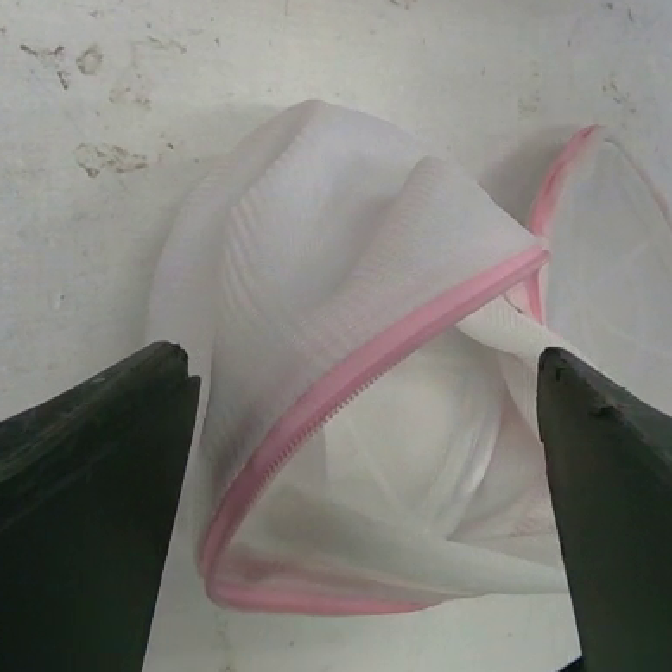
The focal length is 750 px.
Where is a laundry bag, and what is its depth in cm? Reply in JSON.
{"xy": [351, 273], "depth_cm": 15.0}
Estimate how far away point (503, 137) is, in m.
0.348
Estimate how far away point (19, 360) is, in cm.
21.2
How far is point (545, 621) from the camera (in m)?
0.322
